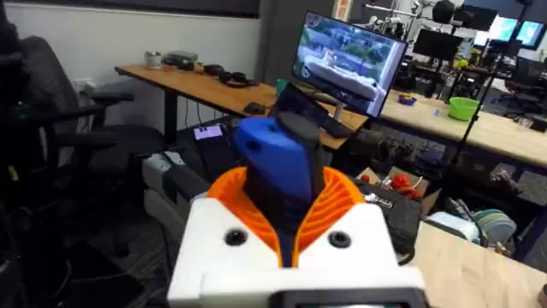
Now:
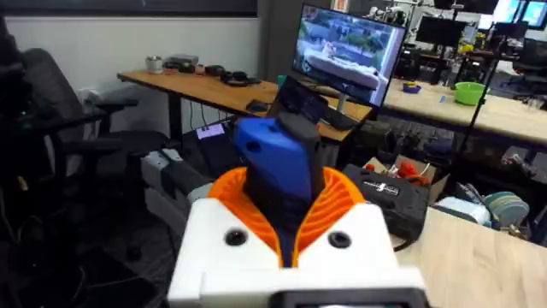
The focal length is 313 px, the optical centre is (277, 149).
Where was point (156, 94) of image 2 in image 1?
[153, 90]
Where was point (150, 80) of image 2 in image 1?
[148, 76]
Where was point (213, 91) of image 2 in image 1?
[211, 90]
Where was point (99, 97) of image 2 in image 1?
[95, 90]
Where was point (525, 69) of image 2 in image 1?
[516, 87]
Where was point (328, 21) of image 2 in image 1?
[330, 30]
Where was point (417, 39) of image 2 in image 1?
[414, 51]
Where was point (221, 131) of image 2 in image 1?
[219, 133]
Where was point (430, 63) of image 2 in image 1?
[425, 75]
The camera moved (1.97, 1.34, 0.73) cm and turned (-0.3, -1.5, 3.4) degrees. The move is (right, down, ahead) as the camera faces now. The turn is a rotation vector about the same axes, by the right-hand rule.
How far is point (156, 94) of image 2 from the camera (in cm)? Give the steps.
In image 1: (153, 90)
Lens distortion: small
Corrected for the turn = (153, 90) rotated by (0.3, 1.5, -3.4) degrees = (159, 96)
Shift in x = 159 − 156 = 3 px, too small to triangulate
Depth by eye ≈ 263.6 cm
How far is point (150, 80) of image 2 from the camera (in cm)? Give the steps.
In image 1: (148, 76)
Lens distortion: small
Corrected for the turn = (148, 76) rotated by (0.3, 1.5, -3.4) degrees = (153, 83)
Shift in x = 153 − 150 = 3 px, too small to triangulate
Depth by eye ≈ 205.8 cm
